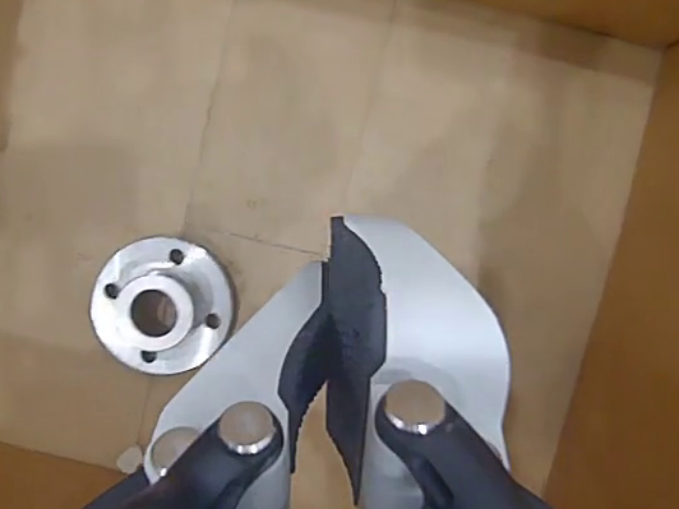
(1) What width must the gripper clear to close on the round metal flange at <160, 305> in mm?
Solution: Around 57mm, I'd say.
(2) Compute the depth of the round metal flange at <160, 305> in camera coordinates. Give it in mm.
Solution: The round metal flange at <160, 305> sits about 248mm away.
